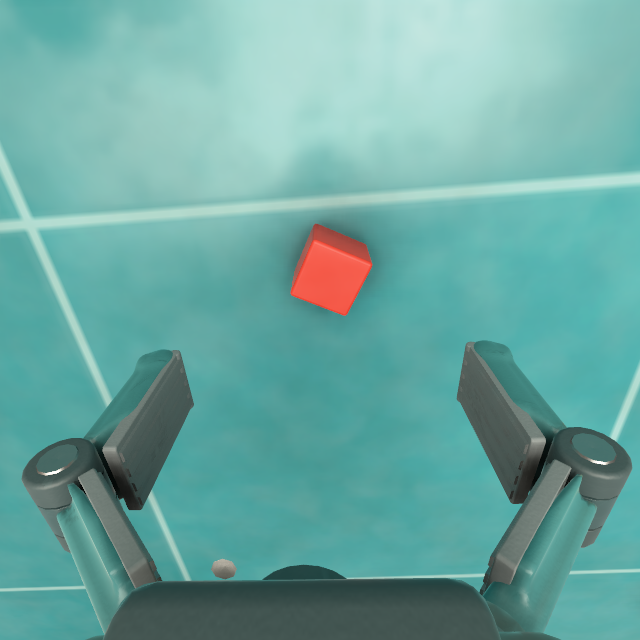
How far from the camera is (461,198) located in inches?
8.59

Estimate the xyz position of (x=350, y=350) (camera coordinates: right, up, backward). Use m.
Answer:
(0.022, -0.022, -0.269)

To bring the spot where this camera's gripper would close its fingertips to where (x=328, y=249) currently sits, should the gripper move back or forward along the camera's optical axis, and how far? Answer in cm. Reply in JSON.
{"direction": "forward", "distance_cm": 6.2}

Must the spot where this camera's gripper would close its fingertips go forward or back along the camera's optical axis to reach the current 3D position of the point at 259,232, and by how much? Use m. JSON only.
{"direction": "forward", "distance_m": 0.094}

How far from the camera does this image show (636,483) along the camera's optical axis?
33.4 cm

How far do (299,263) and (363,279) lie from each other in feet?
0.13

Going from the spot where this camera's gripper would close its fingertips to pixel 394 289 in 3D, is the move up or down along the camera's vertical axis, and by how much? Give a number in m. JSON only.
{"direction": "up", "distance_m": 0.039}

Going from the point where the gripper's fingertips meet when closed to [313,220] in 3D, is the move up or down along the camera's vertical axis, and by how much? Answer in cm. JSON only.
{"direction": "up", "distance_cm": 7.8}

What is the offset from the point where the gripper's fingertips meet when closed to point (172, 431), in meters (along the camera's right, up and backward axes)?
(-0.049, -0.017, 0.013)

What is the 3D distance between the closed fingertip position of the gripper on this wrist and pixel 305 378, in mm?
149

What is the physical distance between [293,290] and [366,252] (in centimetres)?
4.7

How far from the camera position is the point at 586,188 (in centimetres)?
21.5

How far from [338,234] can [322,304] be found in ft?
0.14

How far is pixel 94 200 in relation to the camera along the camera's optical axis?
221 mm

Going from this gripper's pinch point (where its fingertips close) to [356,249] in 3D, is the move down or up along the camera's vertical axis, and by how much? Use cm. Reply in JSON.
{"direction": "up", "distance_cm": 5.8}

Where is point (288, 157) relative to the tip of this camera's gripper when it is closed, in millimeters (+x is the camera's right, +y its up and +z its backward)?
(-18, 108, -73)

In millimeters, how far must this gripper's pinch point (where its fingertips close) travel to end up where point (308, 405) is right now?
166

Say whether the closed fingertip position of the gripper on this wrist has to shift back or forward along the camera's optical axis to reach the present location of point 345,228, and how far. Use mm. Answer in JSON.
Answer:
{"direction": "forward", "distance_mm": 92}

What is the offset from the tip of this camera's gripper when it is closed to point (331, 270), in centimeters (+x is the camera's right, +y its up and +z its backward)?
(0.5, 4.5, -6.8)

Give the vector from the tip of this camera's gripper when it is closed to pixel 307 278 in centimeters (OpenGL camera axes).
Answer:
(-0.8, 4.1, -7.0)
